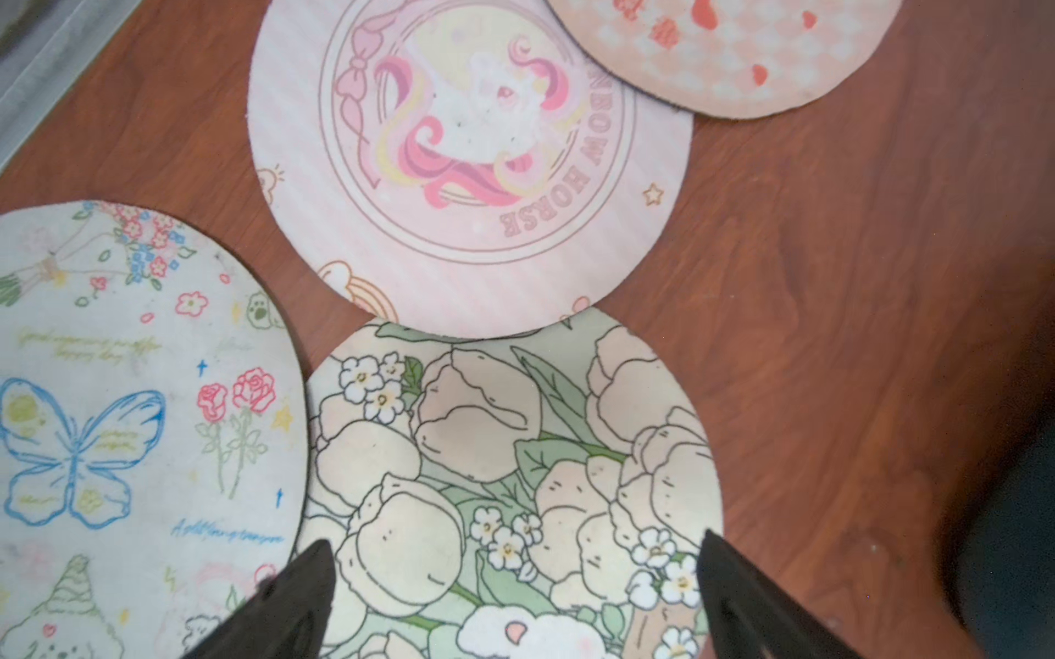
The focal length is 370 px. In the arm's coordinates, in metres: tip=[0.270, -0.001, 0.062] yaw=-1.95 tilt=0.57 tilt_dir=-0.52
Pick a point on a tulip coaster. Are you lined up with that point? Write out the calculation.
Tulip coaster: pixel (513, 485)
Spot straight below the gripper: (509, 491)
Error right in the image ≈ 0.001 m
Error up in the image ≈ 0.002 m
Image right, in the arm's axes = (cos(yaw), sin(yaw)) = (cos(-1.95), sin(-1.95)) = (-0.370, -0.929)
Image up, in the arm's axes = (-sin(yaw), cos(yaw)) = (0.929, -0.370)
Move = error right * image right + error up * image up = 0.001 * (-0.370, -0.929) + 0.002 * (0.929, -0.370) = (0.001, -0.002) m
Target = tip + move = (0.270, -0.001) + (0.001, -0.002) = (0.271, -0.003) m
Distance to move = sqrt(0.001^2 + (-0.002)^2) = 0.002 m
Lined up (within 0.02 m)? 0.002 < 0.02, so yes
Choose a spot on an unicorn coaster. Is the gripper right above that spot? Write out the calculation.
Unicorn coaster: pixel (467, 155)
Spot straight below the gripper: (509, 491)
Error right in the image ≈ -0.017 m
Error up in the image ≈ 0.124 m
Image right, in the arm's axes = (cos(yaw), sin(yaw)) = (cos(-1.95), sin(-1.95)) = (-0.370, -0.929)
Image up, in the arm's axes = (-sin(yaw), cos(yaw)) = (0.929, -0.370)
Move = error right * image right + error up * image up = -0.017 * (-0.370, -0.929) + 0.124 * (0.929, -0.370) = (0.121, -0.030) m
Target = tip + move = (0.270, -0.001) + (0.121, -0.030) = (0.391, -0.031) m
Distance to move = sqrt(0.121^2 + (-0.030)^2) = 0.125 m
Lined up (within 0.02 m)? 0.125 >= 0.02, so no
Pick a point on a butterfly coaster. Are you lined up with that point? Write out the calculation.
Butterfly coaster: pixel (132, 428)
Spot straight below the gripper: (509, 491)
Error right in the image ≈ -0.138 m
Error up in the image ≈ 0.025 m
Image right, in the arm's axes = (cos(yaw), sin(yaw)) = (cos(-1.95), sin(-1.95)) = (-0.370, -0.929)
Image up, in the arm's axes = (-sin(yaw), cos(yaw)) = (0.929, -0.370)
Move = error right * image right + error up * image up = -0.138 * (-0.370, -0.929) + 0.025 * (0.929, -0.370) = (0.074, 0.119) m
Target = tip + move = (0.270, -0.001) + (0.074, 0.119) = (0.344, 0.118) m
Distance to move = sqrt(0.074^2 + 0.119^2) = 0.140 m
Lined up (within 0.02 m)? 0.140 >= 0.02, so no
